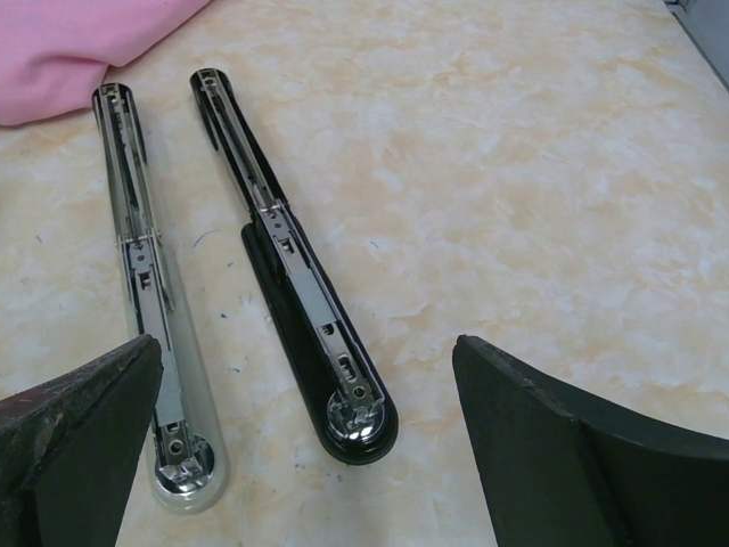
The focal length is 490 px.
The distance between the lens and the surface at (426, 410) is 10.3 in.
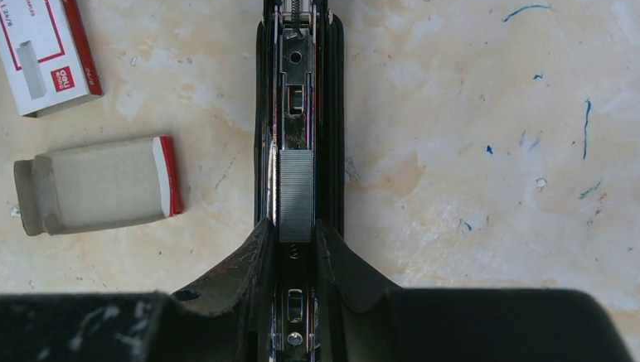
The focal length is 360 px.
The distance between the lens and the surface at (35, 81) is 6.3 in.
